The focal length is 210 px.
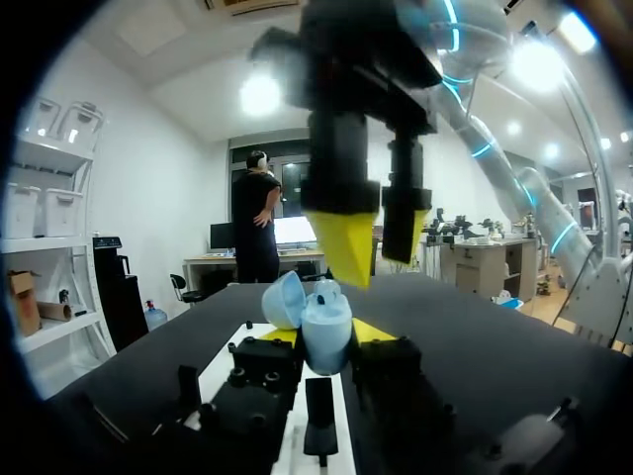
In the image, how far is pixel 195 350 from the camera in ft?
0.742

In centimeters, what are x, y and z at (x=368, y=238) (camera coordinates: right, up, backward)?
(1.7, 0.1, -8.4)

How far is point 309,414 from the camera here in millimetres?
115

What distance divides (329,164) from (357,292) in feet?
1.588

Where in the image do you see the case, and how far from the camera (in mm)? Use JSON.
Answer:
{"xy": [324, 332], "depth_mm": 89}

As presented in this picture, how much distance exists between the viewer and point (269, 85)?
1.719 metres

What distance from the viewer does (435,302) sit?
1.234 ft

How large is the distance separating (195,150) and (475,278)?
11.498ft

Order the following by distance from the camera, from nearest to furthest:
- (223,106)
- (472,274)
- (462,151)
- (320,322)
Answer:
(320,322) → (472,274) → (223,106) → (462,151)

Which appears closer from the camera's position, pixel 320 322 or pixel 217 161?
pixel 320 322

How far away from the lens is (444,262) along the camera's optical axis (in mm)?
1901

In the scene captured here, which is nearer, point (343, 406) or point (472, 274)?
point (343, 406)

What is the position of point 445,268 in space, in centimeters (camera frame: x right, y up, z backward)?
(123.4, -27.4, -188.2)

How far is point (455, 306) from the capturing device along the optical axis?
1.091ft

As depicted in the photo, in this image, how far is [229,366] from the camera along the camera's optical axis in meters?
0.195

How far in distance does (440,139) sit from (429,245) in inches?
74.61

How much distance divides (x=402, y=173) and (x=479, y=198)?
140.64 inches

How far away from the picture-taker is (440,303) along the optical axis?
0.362 meters
